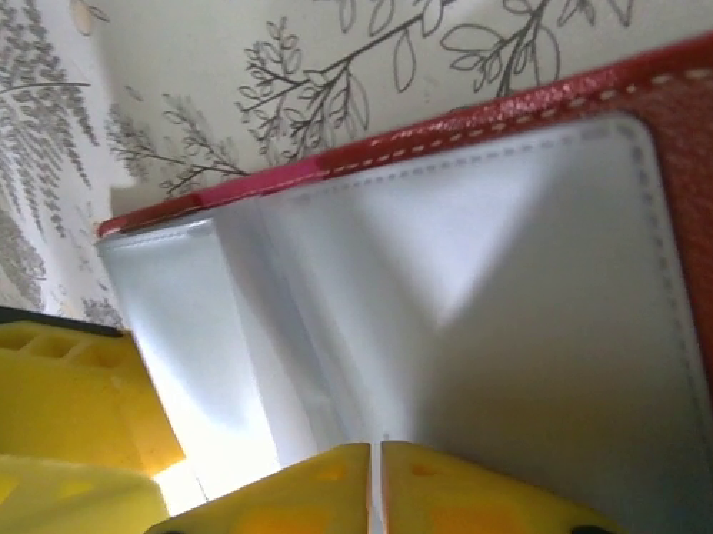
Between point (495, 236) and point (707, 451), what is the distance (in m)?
0.033

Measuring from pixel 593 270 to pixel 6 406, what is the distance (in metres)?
0.139

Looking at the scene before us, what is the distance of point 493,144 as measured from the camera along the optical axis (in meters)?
0.063

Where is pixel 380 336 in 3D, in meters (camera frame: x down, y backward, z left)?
(0.011, -0.089, -0.004)

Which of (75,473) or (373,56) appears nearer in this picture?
(373,56)

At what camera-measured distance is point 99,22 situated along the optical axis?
0.117m

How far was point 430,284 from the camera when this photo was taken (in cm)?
7.7

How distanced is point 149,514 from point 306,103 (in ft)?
0.255

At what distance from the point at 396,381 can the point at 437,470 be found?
1.6cm

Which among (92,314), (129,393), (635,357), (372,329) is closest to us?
(635,357)

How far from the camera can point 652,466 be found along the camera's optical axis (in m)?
0.064

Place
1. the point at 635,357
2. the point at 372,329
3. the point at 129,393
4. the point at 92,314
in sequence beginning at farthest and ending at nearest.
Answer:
the point at 92,314 → the point at 129,393 → the point at 372,329 → the point at 635,357

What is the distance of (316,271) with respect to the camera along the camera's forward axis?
0.312 feet

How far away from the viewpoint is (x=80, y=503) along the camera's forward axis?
3.72 inches

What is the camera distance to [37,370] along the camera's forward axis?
0.134 m

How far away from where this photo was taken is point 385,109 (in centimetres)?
7.4

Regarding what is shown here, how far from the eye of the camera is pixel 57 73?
141mm

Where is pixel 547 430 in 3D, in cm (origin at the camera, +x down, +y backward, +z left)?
(2.1, -7.3, -2.5)

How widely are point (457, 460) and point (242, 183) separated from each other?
0.060 meters

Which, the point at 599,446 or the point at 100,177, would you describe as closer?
the point at 599,446

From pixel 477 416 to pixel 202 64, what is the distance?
0.075m

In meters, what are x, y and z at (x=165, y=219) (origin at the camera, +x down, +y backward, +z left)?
(-0.011, -0.128, 0.044)

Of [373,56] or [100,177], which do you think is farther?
[100,177]
